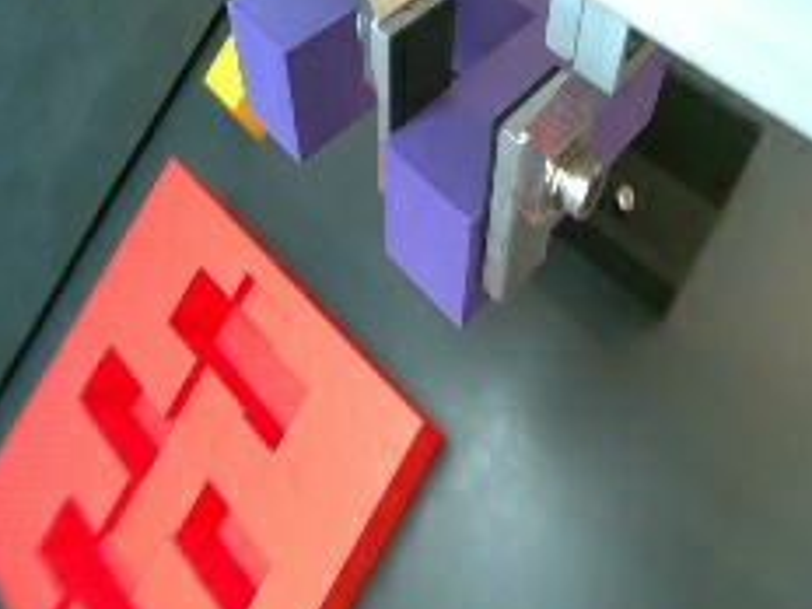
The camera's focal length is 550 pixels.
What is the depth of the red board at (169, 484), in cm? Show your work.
Actual size ≈ 24.4 cm
Edges: (28, 402), (354, 593)
Size in the image = √((354 - 28)² + (593 - 402)²) = 378 px
Distance from the camera = focal length × actual size / size in the image = 550 × 24.4 / 378 = 35.5 cm
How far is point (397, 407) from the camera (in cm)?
29.8
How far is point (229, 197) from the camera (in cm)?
42.4
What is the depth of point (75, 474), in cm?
34.7
